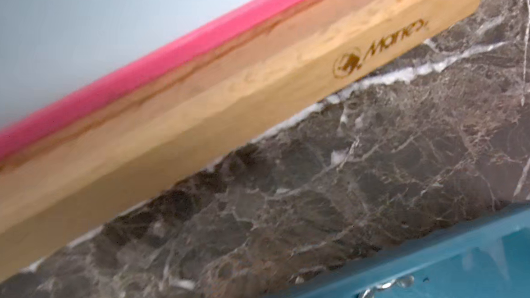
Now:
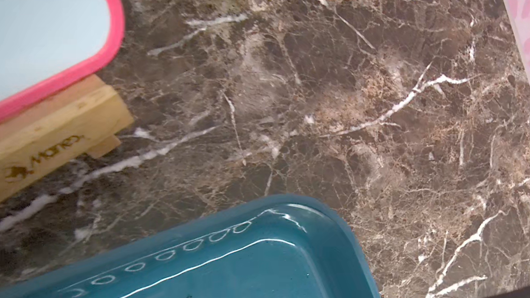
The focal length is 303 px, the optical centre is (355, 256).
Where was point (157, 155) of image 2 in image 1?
[432, 71]
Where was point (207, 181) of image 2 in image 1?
[476, 119]
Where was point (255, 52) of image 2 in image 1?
out of view
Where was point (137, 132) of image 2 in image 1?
hidden
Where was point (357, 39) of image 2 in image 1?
out of view
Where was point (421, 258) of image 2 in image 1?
out of view
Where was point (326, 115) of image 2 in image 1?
out of view
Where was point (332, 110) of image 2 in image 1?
out of view
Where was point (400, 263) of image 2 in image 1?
out of view
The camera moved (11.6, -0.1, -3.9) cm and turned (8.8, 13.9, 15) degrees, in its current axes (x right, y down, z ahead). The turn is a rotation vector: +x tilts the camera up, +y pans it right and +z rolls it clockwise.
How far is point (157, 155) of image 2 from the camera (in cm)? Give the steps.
Same point in image 1: (432, 71)
Lens distortion: small, but non-square pixels can throw off triangulation
Depth by eye ≈ 20.9 cm
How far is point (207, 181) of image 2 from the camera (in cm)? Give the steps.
Same point in image 1: (476, 119)
Lens distortion: small, but non-square pixels can throw off triangulation
Depth by eye ≈ 22.3 cm
